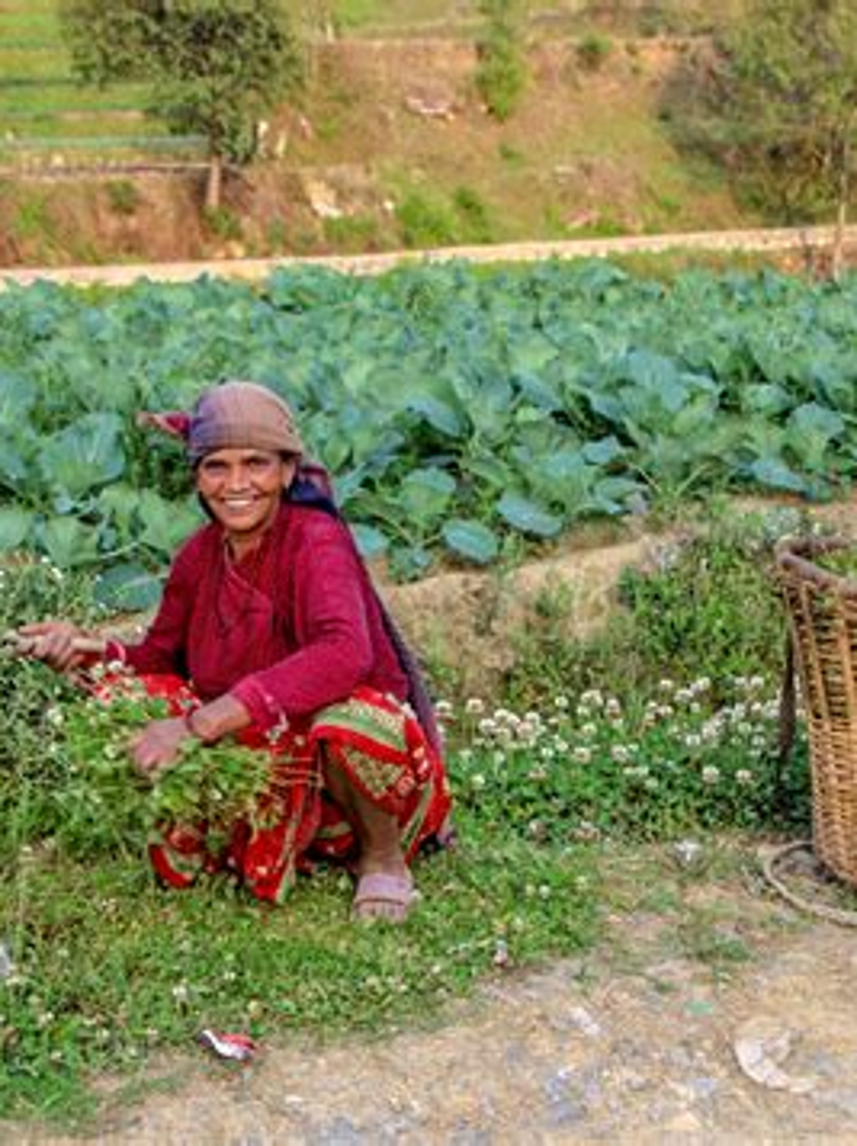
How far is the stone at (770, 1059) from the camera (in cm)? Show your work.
Opposite edges: (738, 1032), (813, 1089)
True span ≈ 18.8 cm
Apparent span = √((813 − 738)² + (1089 − 1032)²) = 94 px
Focal length ≈ 1660 px
Distance from the camera = focal length × true span / apparent span = 1660 × 18.8 / 94 = 332.0 cm
